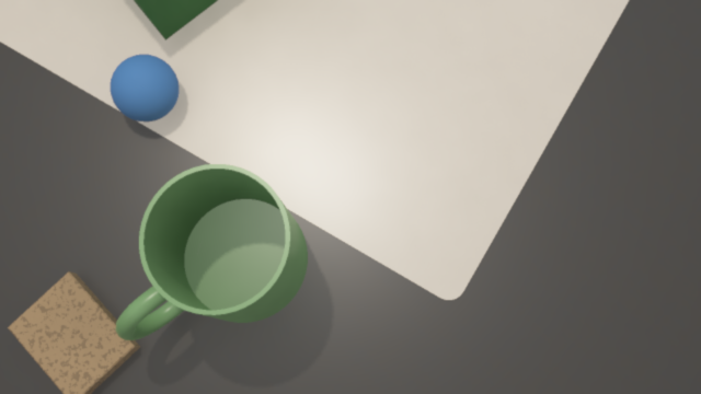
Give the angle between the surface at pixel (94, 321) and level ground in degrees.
0°
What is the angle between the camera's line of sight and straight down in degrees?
12°
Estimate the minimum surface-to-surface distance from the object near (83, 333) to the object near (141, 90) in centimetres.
9.6 cm
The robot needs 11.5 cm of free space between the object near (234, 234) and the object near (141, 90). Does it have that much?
no
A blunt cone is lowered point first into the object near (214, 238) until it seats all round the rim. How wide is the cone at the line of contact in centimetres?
7.1 cm
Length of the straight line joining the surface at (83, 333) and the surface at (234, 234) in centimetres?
10.2 cm
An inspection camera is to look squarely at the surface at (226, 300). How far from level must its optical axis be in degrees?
90°
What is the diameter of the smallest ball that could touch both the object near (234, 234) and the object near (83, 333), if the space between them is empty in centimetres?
1.8 cm
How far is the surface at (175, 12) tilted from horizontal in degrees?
90°
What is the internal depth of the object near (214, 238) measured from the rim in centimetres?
8.1 cm
